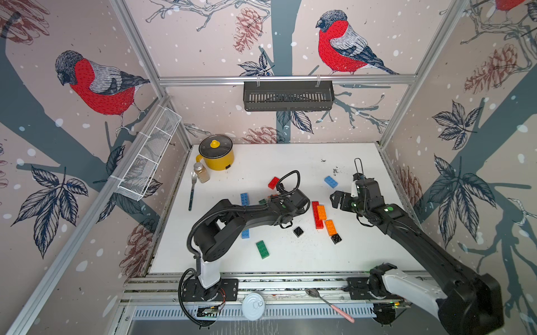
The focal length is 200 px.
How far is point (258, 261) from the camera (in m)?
0.830
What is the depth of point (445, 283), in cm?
42.3
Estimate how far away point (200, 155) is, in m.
1.027
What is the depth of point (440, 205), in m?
0.817
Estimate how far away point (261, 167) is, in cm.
111.9
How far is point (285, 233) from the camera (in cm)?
88.8
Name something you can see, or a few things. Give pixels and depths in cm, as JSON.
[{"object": "black lego brick attached", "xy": [336, 238], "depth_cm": 85.1}, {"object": "teal handled spoon", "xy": [193, 176], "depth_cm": 107.5}, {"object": "black small lego brick", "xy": [298, 231], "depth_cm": 87.0}, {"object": "small glass jar", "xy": [202, 174], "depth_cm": 101.6}, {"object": "dark green lego brick", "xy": [264, 252], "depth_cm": 82.2}, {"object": "yellow pot with lid", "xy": [216, 155], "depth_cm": 101.7}]
